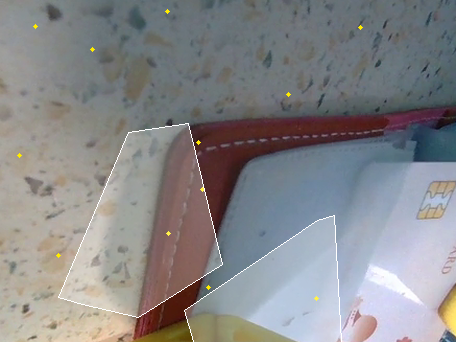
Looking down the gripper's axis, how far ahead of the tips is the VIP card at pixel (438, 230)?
2.9 centimetres.
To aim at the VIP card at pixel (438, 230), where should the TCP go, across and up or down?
Right: 6.3 centimetres; up: 1.1 centimetres.
